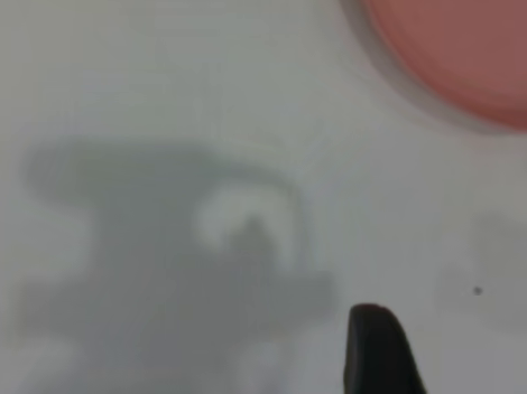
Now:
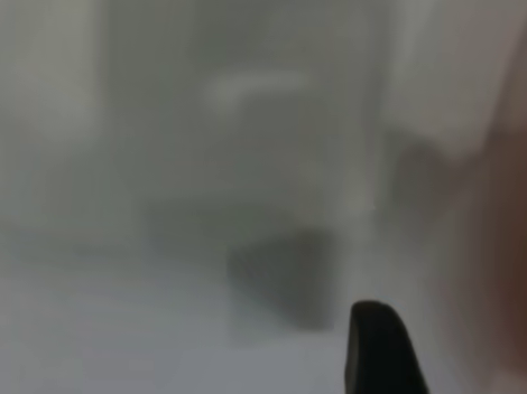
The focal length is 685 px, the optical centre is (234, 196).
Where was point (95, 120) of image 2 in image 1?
out of view
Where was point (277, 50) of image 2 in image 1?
out of view
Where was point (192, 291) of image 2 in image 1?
out of view
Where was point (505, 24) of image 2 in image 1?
out of view
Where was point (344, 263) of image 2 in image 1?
out of view
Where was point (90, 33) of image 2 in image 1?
out of view
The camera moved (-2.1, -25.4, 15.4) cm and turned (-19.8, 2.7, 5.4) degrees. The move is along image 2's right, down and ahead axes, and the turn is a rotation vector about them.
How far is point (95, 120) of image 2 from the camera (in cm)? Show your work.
Same point in image 1: out of view, so can't triangulate
Depth by eye ~ 12.3 cm
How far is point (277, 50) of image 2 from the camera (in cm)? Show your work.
Same point in image 1: out of view, so can't triangulate
Depth by eye ~ 12.3 cm
